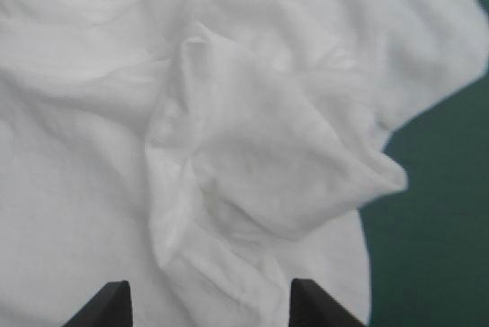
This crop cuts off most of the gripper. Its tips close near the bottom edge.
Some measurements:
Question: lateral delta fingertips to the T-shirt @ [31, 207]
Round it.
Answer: 10 cm left

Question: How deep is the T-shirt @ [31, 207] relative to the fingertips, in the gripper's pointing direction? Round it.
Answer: 13 cm

